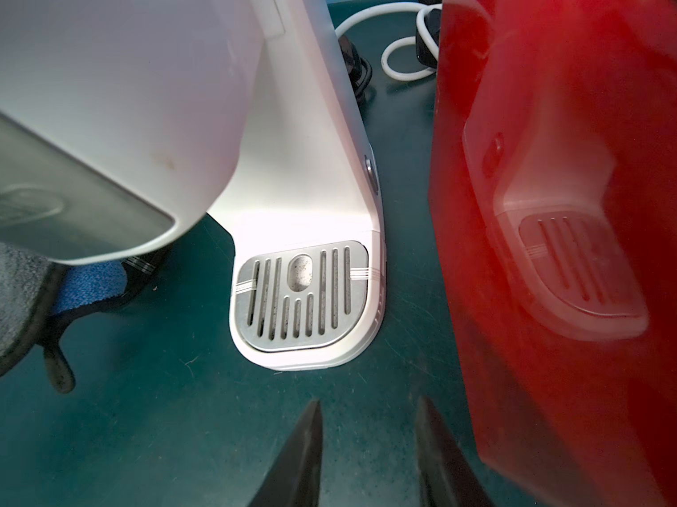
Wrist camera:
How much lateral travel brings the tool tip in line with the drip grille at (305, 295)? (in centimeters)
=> left by 4 centimeters
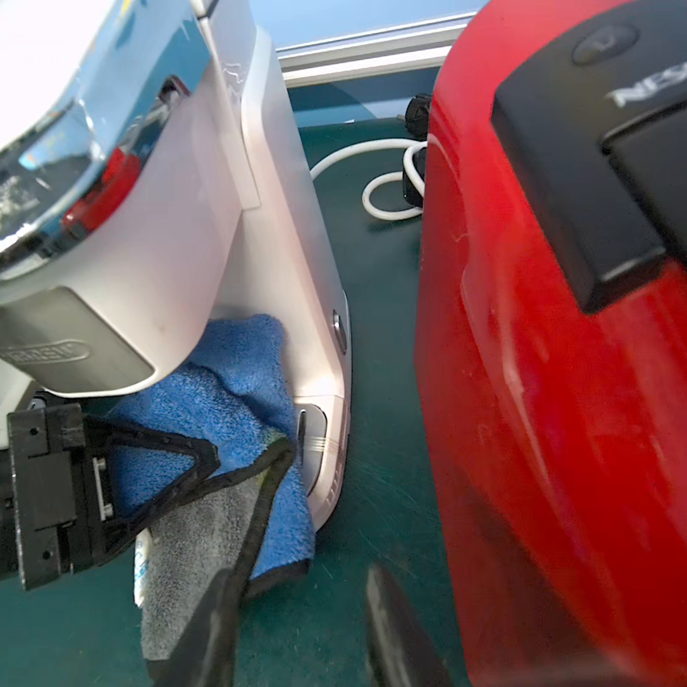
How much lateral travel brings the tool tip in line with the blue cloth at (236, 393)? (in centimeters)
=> left by 3 centimeters
